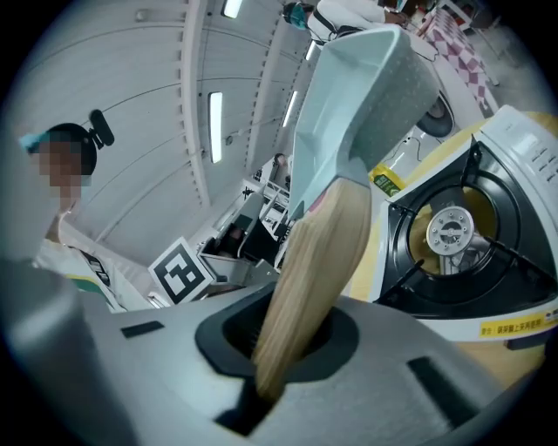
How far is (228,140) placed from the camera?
2.146m

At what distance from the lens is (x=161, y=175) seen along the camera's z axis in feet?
5.307

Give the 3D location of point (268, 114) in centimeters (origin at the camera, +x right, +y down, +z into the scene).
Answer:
(-38.6, -322.3, 343.0)

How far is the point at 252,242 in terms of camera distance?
194mm

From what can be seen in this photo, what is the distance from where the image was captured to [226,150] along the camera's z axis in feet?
9.394

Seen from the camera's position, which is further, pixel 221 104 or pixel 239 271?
pixel 221 104

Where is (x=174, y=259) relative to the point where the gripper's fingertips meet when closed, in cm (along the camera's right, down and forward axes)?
(-11.5, -0.6, 1.8)

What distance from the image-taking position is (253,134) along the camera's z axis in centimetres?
334.9

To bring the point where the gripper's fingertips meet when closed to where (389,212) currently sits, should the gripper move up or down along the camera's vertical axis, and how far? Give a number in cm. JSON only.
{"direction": "up", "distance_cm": 6.5}

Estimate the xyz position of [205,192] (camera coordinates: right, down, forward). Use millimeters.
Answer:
(-1696, -602, 2699)

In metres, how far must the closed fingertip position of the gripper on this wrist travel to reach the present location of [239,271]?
0.056

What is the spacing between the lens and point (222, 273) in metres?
0.134

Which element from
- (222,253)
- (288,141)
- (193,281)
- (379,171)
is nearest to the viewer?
(193,281)

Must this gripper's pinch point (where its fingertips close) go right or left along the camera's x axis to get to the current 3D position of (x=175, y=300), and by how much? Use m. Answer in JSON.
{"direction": "left", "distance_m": 0.112}

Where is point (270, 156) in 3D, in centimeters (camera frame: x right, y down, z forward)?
(-41.9, -265.0, 526.0)

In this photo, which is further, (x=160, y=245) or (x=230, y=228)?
(x=160, y=245)

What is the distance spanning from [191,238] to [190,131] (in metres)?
2.740

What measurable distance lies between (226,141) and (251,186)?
1.939 metres

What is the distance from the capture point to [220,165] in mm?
3005

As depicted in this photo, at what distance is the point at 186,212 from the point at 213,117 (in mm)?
2158

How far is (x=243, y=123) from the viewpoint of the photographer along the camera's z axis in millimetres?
2790

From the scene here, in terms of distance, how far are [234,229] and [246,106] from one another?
354.0 cm

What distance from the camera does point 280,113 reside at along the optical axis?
4042 millimetres

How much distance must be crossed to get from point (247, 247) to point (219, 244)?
0.041 meters

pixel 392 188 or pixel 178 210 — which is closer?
pixel 392 188

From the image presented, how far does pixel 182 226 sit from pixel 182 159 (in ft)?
5.557

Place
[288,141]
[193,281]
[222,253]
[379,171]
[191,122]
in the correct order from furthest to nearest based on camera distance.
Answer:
[288,141] → [191,122] → [379,171] → [222,253] → [193,281]
